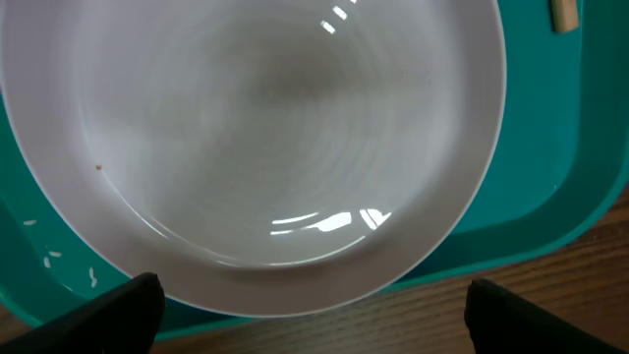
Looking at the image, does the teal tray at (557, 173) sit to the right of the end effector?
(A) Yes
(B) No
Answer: A
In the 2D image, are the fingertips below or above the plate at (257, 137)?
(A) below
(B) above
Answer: A
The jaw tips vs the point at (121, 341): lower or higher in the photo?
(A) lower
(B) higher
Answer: B
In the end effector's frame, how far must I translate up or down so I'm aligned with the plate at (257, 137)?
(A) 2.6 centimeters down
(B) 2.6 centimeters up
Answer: B
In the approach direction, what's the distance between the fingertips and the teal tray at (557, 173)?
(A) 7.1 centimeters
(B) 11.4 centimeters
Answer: A
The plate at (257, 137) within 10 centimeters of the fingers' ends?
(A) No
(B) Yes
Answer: B
